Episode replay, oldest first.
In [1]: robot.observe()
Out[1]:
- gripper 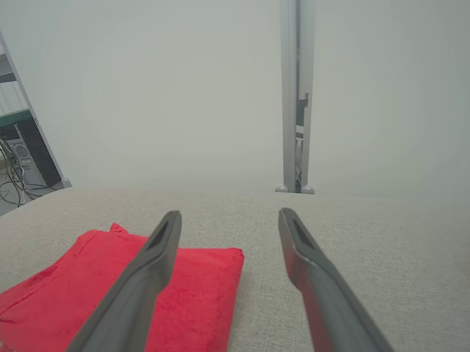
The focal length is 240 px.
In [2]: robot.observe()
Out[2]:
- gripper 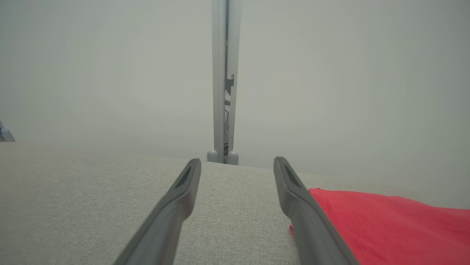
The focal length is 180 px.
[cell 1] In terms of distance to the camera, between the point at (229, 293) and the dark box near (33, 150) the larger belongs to the dark box near (33, 150).
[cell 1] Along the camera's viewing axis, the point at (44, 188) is 143 cm out.
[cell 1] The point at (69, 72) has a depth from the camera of 81 cm.
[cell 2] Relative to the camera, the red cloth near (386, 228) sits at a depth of 17 cm.
